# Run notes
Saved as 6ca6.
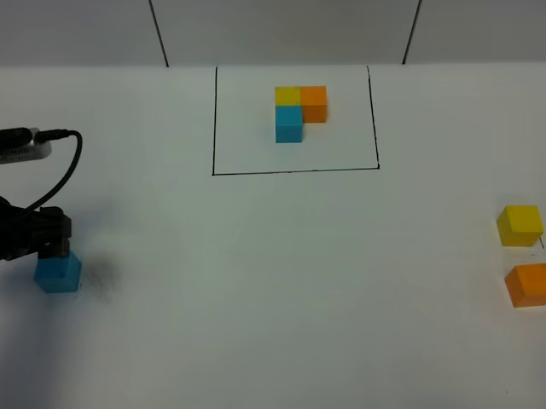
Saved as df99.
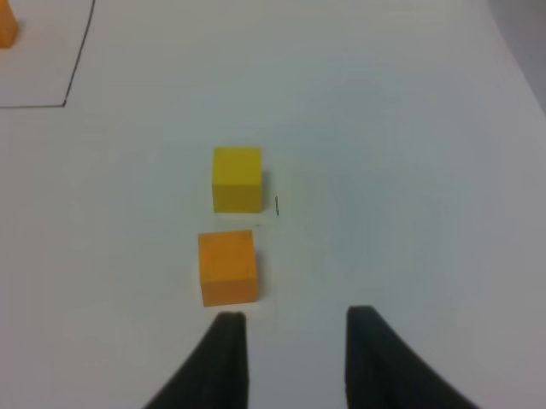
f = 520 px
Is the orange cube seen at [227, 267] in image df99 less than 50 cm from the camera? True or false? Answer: True
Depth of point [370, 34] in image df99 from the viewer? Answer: Looks like 58.8 cm.
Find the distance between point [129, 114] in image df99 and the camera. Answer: It's about 48.7 cm away.
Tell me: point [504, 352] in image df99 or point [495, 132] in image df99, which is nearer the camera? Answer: Looks like point [504, 352] in image df99.
